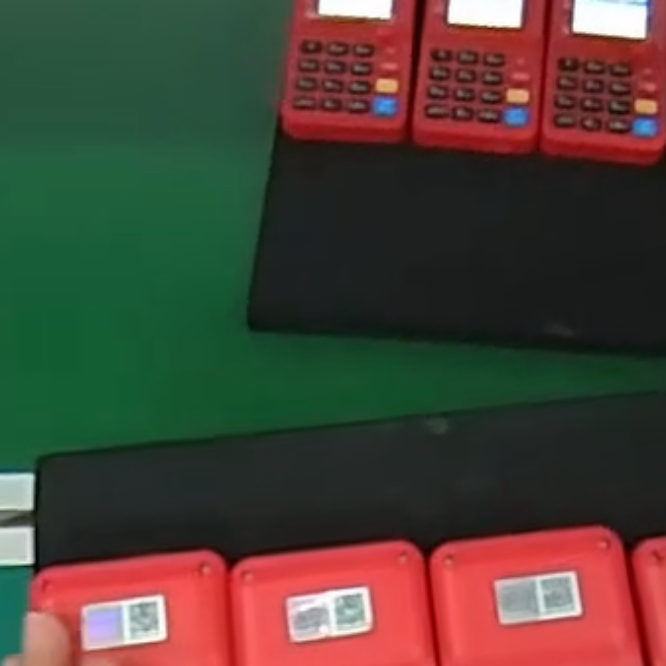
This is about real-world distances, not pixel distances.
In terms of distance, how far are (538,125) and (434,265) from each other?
89 mm

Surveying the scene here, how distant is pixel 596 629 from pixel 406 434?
9.0 cm

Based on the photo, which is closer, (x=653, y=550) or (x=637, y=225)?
(x=653, y=550)

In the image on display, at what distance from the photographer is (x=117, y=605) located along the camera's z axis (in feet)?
1.267

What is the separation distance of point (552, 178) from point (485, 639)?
11.94 inches

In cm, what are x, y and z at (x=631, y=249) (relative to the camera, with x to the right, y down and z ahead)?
(15.4, -4.3, 62.7)

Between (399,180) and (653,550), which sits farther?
(399,180)

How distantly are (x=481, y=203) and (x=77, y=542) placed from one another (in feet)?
0.957

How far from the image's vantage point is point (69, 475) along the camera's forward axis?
42.4cm

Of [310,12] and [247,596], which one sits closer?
[247,596]

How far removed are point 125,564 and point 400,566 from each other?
8.7 centimetres

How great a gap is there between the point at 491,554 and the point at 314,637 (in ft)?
0.199

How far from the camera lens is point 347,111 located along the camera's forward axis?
1.959 ft

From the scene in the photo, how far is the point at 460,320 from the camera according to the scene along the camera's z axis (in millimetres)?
640

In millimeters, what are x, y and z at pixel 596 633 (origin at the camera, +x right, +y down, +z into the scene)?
(81, 92, 378)

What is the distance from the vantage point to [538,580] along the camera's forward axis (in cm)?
38.3

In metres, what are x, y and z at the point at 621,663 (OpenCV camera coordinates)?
(0.088, 0.101, 0.376)

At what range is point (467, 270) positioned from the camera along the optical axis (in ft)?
2.080

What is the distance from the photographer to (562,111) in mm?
592

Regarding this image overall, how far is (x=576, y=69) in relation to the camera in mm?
600

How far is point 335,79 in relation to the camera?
601 millimetres
